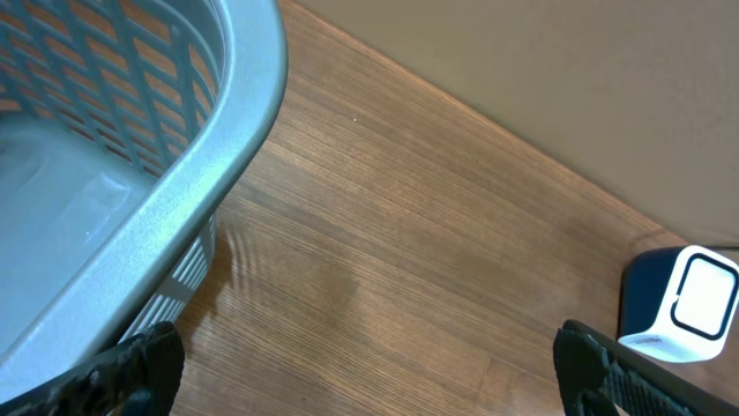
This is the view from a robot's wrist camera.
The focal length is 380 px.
farthest of the spot at [719, 173] and the spot at [688, 67]: the spot at [719, 173]
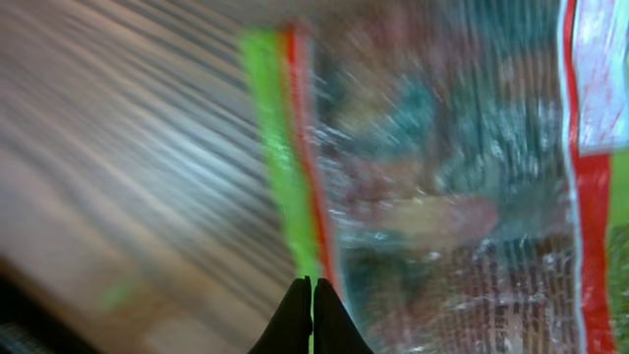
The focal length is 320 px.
farthest of the spot at [92, 230] and the spot at [231, 107]: the spot at [92, 230]
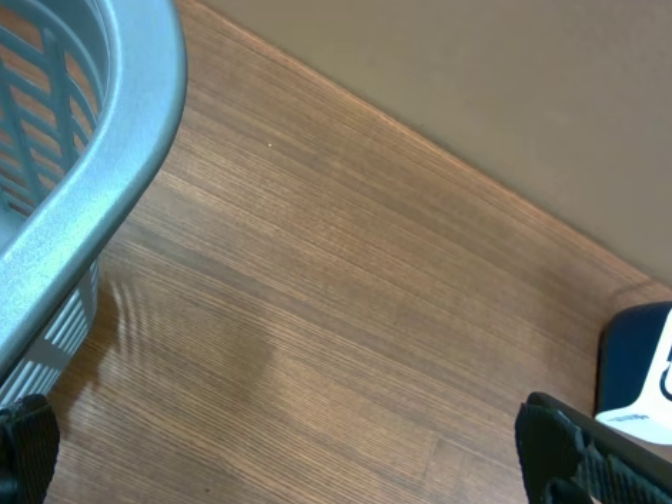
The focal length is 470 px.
farthest of the spot at [270, 107] and the spot at [625, 261]: the spot at [625, 261]
